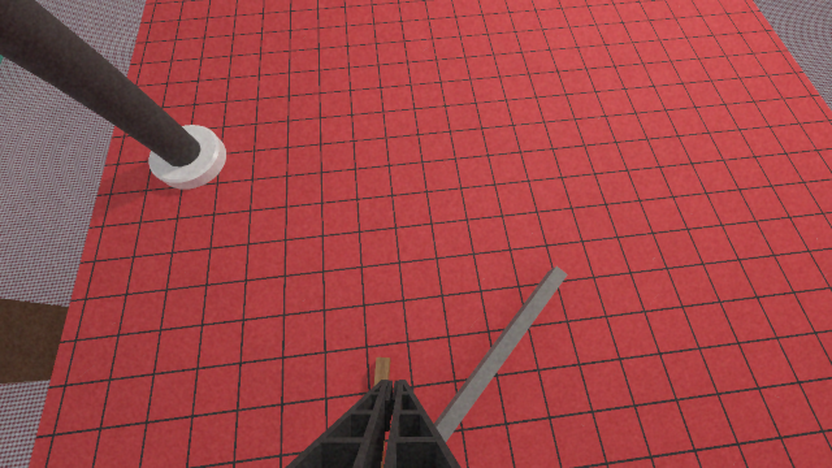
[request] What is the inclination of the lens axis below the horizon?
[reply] ~70°
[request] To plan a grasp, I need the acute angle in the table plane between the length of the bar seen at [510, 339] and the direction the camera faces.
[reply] ~41°
